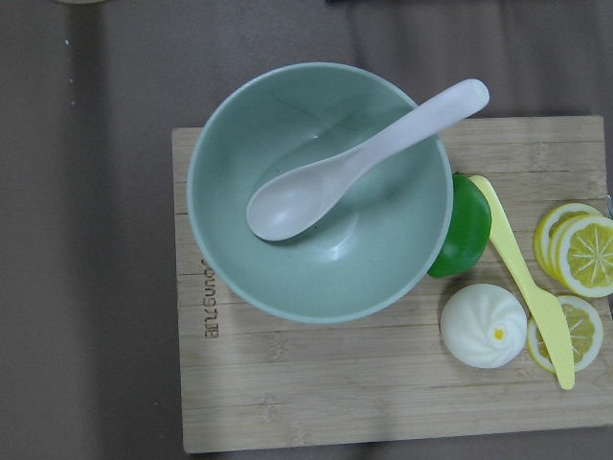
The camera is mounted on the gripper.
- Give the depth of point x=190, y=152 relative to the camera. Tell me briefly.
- The range from the camera to point x=190, y=152 is 0.323 metres.
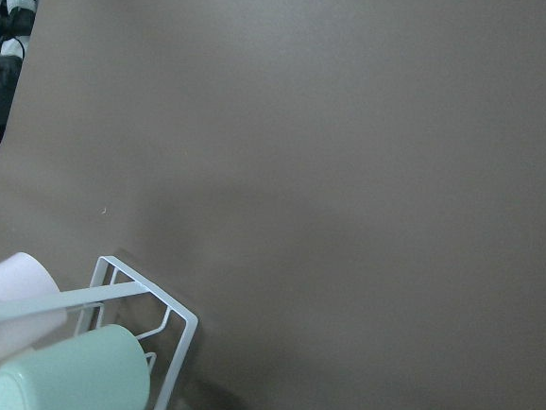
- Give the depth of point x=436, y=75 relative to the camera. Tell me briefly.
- The range from the camera to point x=436, y=75 is 0.329 metres.
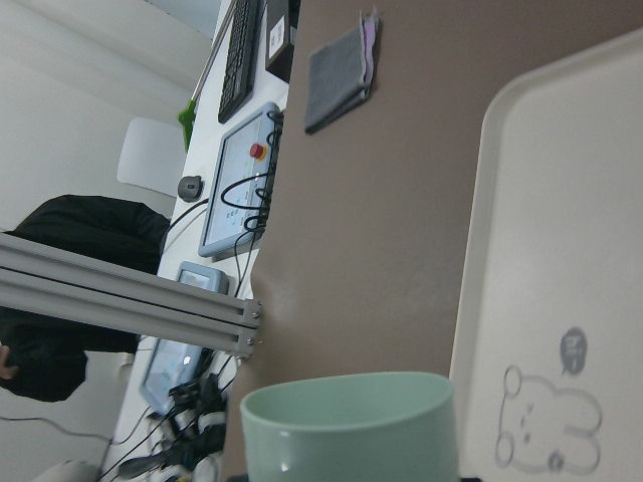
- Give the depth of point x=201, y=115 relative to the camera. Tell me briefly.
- The range from the camera to point x=201, y=115 is 1.442 metres.
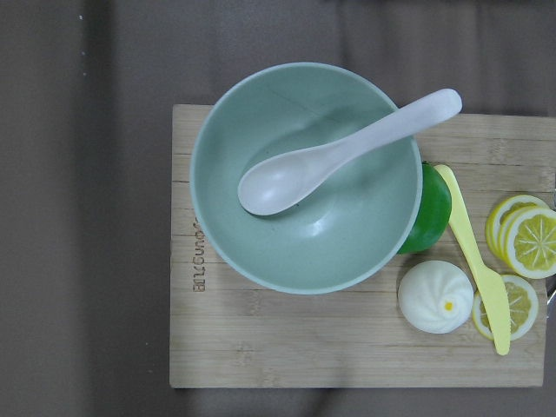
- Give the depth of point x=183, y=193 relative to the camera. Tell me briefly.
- The range from the camera to point x=183, y=193 is 0.329 metres.
